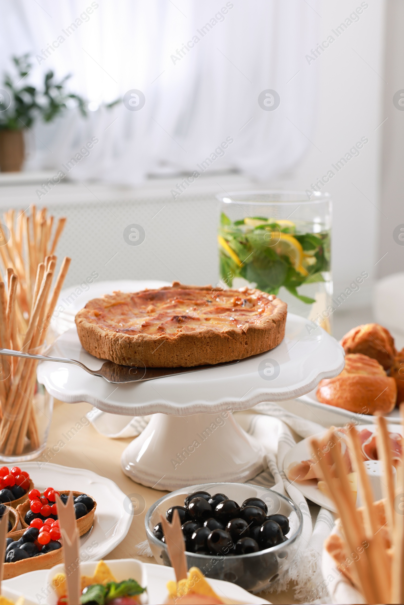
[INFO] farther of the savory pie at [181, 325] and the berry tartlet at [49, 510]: the savory pie
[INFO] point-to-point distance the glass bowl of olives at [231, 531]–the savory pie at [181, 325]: 28.2 cm
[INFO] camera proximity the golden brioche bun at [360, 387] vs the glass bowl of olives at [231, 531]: the glass bowl of olives
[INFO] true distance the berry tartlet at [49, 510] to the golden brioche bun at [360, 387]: 39.6 cm
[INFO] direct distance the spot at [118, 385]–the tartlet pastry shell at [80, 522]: 13.6 cm
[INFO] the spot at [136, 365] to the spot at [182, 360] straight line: 4.9 cm
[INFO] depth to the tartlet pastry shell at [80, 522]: 78.1 cm
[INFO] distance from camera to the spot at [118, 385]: 83.4 cm
